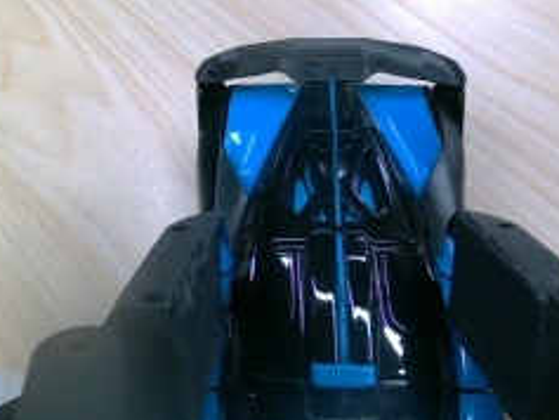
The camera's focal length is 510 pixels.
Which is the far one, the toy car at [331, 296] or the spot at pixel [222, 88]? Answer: Of the toy car at [331, 296] and the spot at pixel [222, 88], the one with the larger depth is the spot at pixel [222, 88].
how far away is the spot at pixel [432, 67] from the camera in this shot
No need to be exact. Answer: Looking through the camera, the spot at pixel [432, 67] is about 12 cm away.
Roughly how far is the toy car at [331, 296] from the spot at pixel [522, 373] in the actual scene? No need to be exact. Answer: As the crow flies, the toy car at [331, 296] to the spot at pixel [522, 373] is 3 cm.
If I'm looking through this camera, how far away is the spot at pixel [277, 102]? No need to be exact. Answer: Measured from the camera, the spot at pixel [277, 102] is 12 cm away.
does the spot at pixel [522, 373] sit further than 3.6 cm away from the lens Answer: yep
